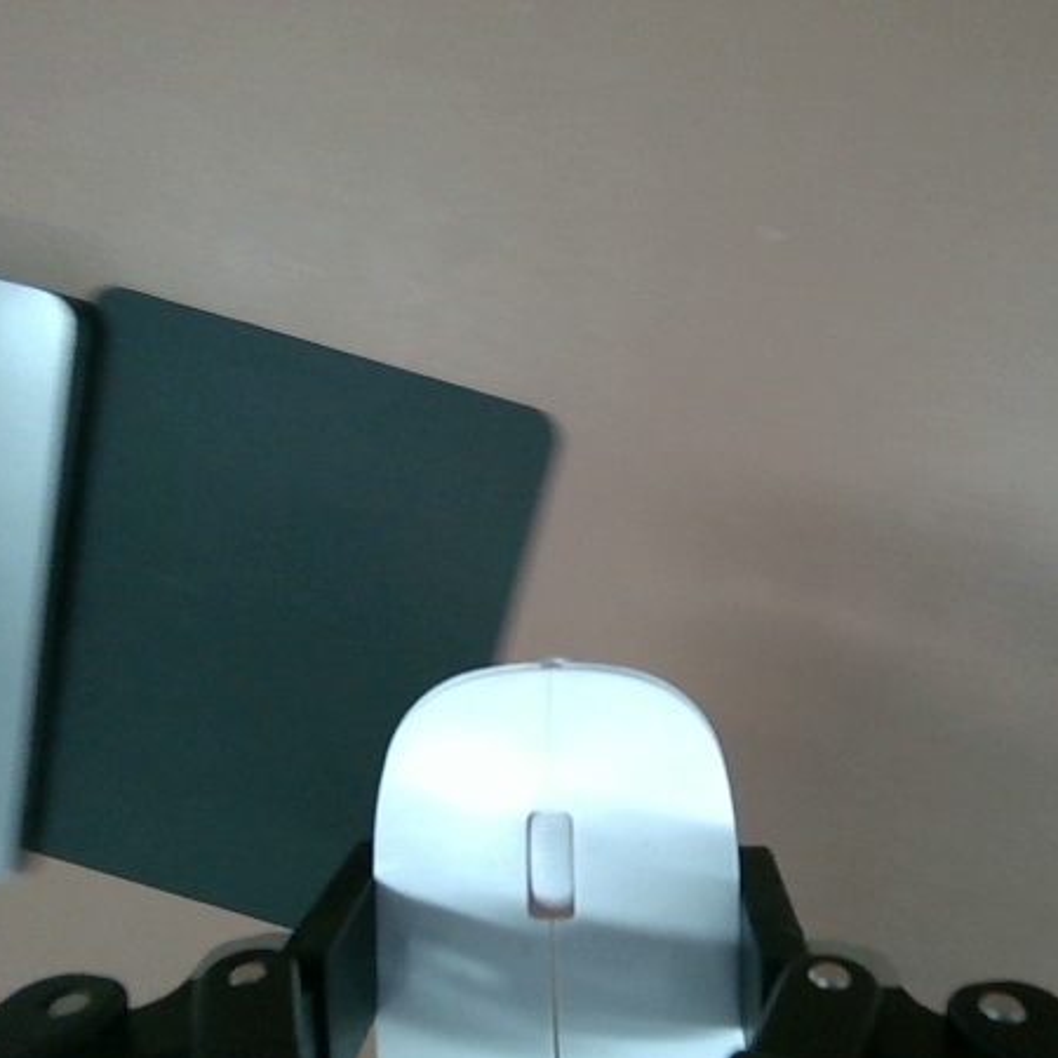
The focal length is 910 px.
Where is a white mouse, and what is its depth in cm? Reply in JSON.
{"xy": [558, 847], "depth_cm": 14.3}
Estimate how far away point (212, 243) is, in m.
0.29
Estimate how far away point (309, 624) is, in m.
0.31
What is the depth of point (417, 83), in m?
0.28
